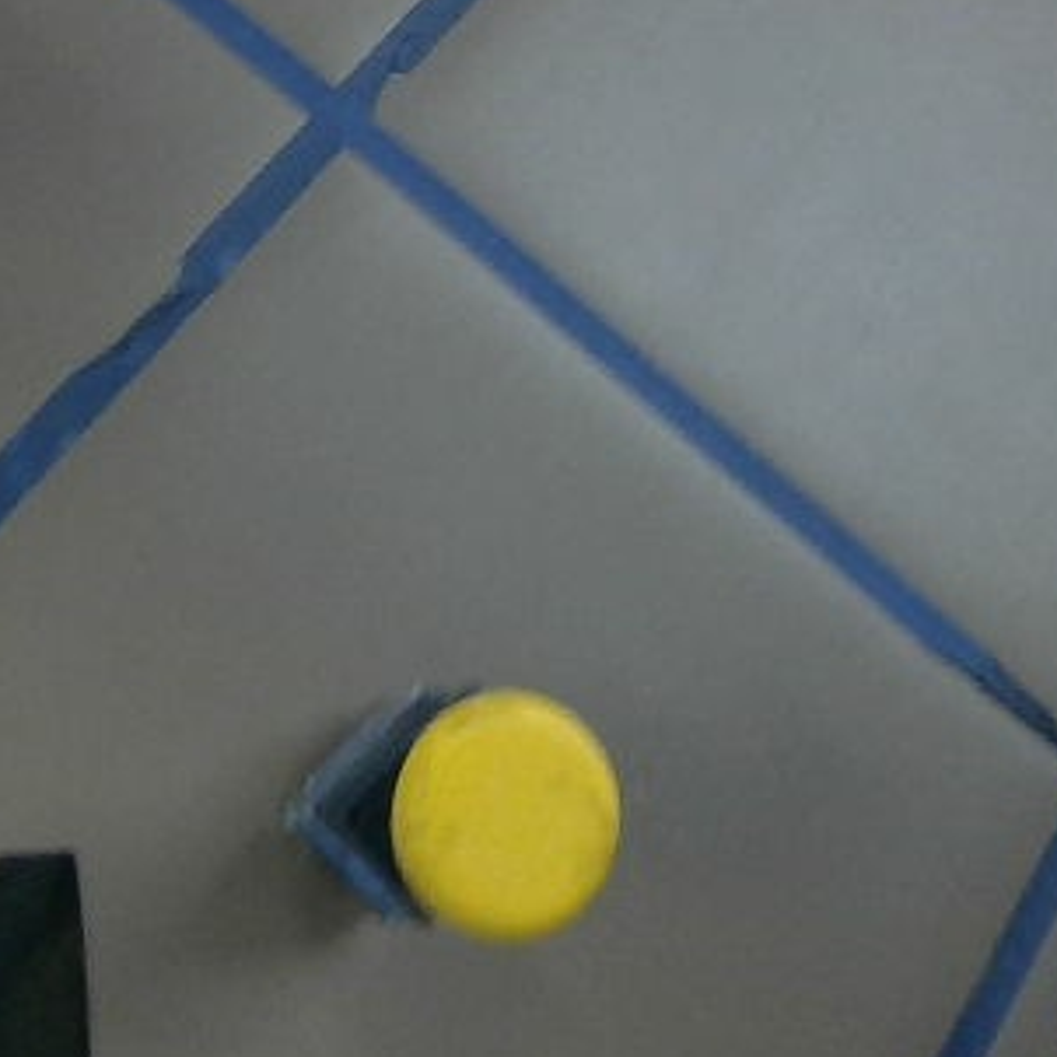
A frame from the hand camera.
[request] 0.6 inches of clearance, enough for the cap @ (502, 803)?
[reply] No
